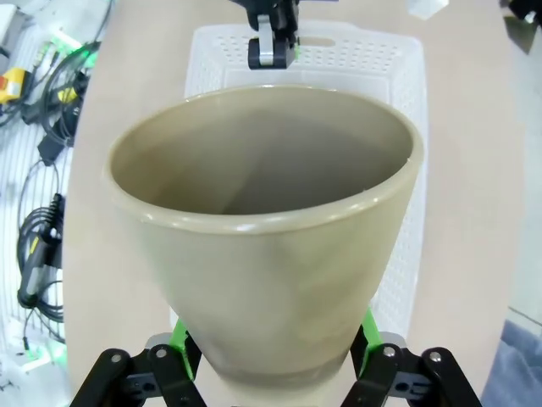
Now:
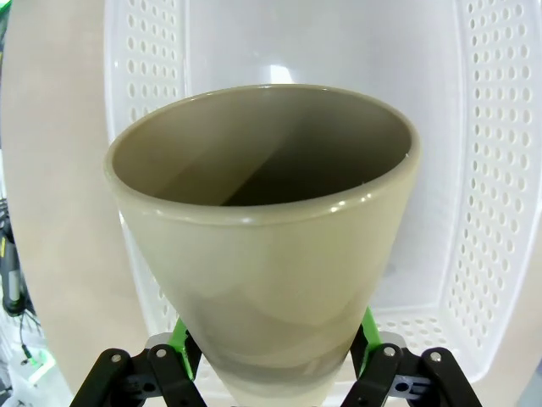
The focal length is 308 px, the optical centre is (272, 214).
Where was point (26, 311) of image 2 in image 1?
[35, 308]
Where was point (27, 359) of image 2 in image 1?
[24, 351]
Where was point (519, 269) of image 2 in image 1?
[412, 260]
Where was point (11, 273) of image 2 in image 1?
[35, 269]
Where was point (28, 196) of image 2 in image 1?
[89, 197]
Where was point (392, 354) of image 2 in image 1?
on the gripper
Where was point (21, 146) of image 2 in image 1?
[93, 161]
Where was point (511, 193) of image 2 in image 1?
[408, 216]
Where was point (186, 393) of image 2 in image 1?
on the gripper
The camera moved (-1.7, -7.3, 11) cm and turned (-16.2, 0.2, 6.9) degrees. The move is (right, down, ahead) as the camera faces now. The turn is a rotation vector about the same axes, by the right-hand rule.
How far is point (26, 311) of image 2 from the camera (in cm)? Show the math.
Match in image 1: (35, 308)
Lens distortion: too large to triangulate
Estimated depth ≈ 44.6 cm
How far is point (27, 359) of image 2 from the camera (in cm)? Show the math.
Match in image 1: (24, 351)
Lens distortion: too large to triangulate
Estimated depth ≈ 42.6 cm
